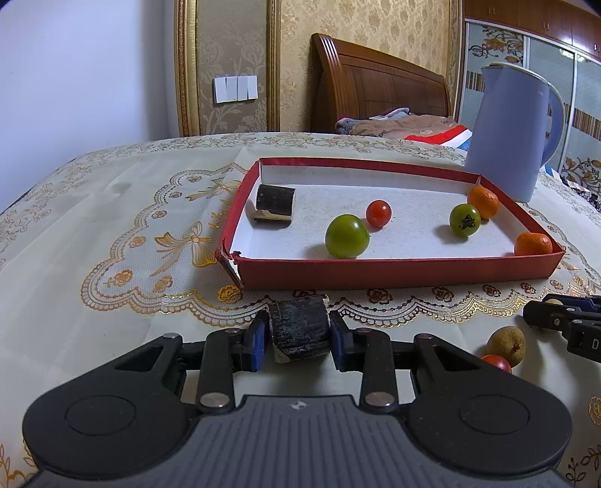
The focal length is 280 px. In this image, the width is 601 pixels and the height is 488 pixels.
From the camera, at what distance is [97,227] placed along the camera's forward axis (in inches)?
10.35

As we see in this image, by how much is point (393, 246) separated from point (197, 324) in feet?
0.578

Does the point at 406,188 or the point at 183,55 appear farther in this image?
the point at 183,55

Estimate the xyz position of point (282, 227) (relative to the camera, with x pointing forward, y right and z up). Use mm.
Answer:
(264, -14, 21)

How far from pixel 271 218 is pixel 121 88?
31.65 inches

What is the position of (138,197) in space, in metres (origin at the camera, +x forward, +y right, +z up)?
(0.322, -0.208, 0.069)

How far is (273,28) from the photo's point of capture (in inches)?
31.56

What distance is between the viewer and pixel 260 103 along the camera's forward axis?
0.948m

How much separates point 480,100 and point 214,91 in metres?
3.441

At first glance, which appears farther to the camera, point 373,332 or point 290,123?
point 290,123

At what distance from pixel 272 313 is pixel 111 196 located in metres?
0.333

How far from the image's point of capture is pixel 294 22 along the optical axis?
35.32 inches

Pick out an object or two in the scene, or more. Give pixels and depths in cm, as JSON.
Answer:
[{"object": "red tray", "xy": [394, 268], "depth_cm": 18.1}, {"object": "worktop", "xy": [113, 210], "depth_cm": 29.4}]

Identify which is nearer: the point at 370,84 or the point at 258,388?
the point at 258,388

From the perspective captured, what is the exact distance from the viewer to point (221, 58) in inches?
29.44

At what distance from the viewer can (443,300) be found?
0.191m

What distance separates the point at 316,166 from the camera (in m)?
0.334

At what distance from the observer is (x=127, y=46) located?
57.7 cm
